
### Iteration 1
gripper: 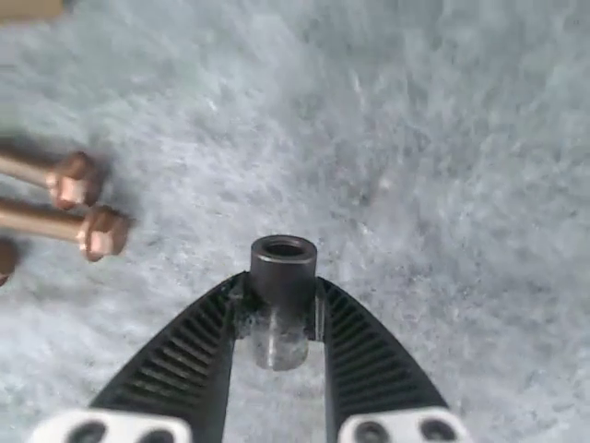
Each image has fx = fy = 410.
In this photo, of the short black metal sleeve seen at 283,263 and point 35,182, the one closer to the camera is the short black metal sleeve seen at 283,263.
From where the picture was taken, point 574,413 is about 189mm away.

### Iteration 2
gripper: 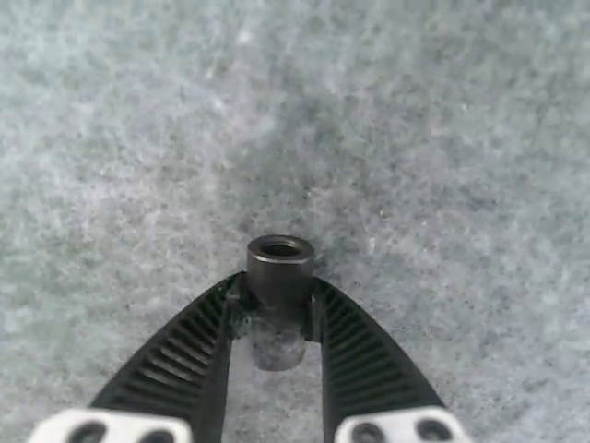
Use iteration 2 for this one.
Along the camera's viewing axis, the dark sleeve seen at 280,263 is 107mm out.
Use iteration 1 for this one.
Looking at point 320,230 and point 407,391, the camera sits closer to point 407,391.
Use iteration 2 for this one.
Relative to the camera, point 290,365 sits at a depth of 122mm.
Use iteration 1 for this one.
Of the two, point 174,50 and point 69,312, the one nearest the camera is point 174,50.
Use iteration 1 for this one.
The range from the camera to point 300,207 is 154mm.
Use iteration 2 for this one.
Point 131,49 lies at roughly 109mm from the camera.
